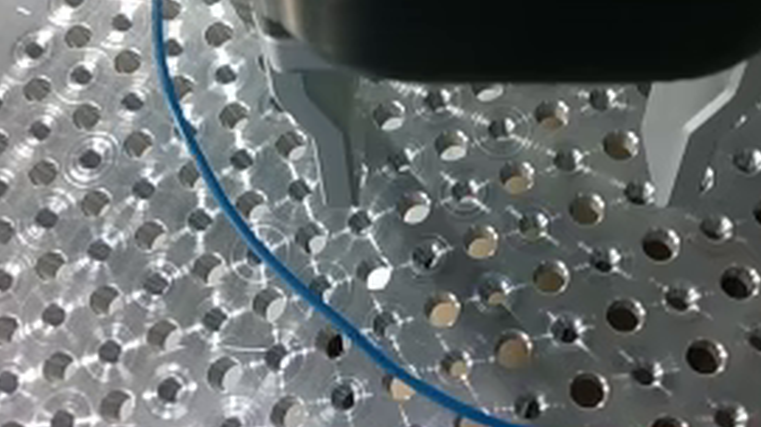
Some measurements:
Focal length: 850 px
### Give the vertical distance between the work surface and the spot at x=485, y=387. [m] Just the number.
0.000

